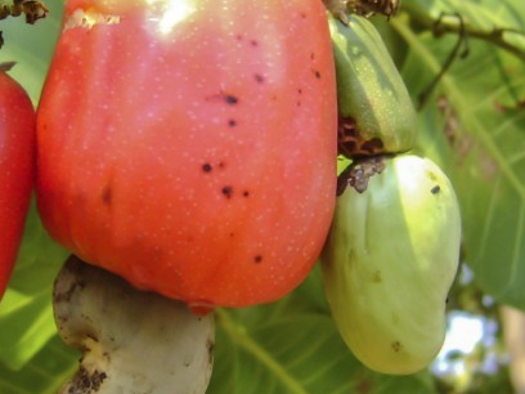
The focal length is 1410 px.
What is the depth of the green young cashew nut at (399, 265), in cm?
25.0
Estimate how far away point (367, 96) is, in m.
0.259
